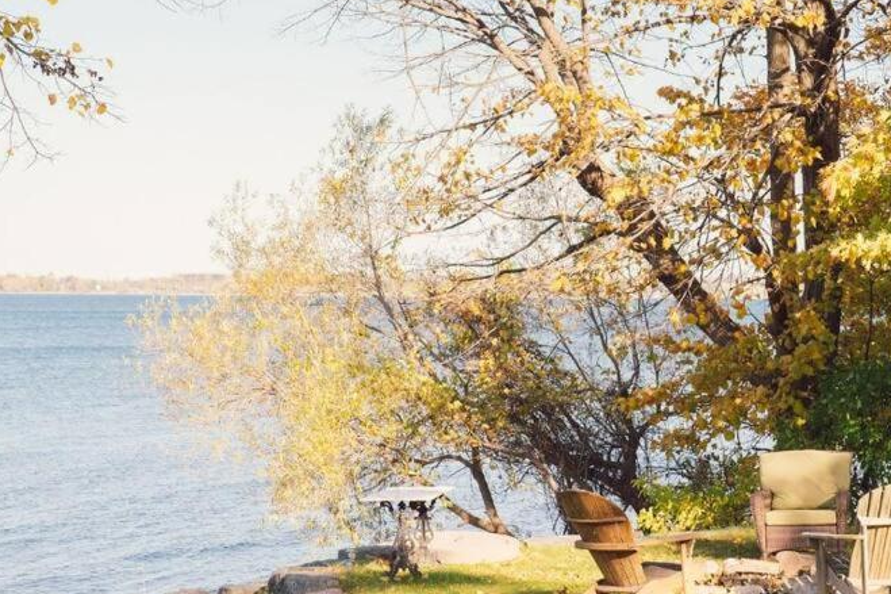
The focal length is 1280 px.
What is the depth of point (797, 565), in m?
8.609
